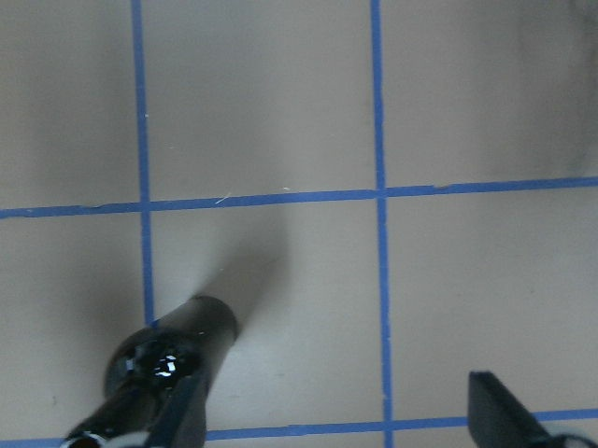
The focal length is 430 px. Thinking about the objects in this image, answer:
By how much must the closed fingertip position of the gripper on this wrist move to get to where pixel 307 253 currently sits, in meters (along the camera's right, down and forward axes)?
(-0.008, -0.027, 0.282)

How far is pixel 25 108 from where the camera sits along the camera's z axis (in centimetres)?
44.1

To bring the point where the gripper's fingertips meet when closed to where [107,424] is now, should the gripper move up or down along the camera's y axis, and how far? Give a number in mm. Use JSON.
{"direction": "down", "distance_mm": 41}

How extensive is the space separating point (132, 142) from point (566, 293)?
47.2 cm

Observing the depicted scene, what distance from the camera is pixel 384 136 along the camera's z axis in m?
0.440

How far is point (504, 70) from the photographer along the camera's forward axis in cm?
43.9

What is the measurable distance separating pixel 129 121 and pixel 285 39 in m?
0.180

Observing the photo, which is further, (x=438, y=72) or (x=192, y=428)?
(x=438, y=72)

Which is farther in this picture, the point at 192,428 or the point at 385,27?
the point at 385,27

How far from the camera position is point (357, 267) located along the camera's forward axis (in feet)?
1.449

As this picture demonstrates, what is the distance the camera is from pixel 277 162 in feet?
1.446

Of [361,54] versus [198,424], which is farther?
[361,54]

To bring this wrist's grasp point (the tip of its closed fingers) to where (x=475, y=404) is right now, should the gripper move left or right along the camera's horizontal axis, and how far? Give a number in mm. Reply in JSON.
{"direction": "right", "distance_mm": 45}

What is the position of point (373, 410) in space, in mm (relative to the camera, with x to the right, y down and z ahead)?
(70, 194, 443)

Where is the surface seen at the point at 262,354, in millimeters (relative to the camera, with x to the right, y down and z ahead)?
(-44, 137, 443)

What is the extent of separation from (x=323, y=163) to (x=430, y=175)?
109mm

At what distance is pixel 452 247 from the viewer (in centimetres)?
44.1

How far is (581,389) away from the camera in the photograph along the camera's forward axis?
1.453ft

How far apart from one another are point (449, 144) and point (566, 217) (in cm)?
14.2

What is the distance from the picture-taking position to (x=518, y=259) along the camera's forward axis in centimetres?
44.1

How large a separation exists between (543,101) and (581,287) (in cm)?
19.6

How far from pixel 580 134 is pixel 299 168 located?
0.290m

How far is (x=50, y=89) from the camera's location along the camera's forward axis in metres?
0.441

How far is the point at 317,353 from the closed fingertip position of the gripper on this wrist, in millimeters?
293

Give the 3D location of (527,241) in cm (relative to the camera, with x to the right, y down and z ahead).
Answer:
(22.8, 2.1, 44.1)
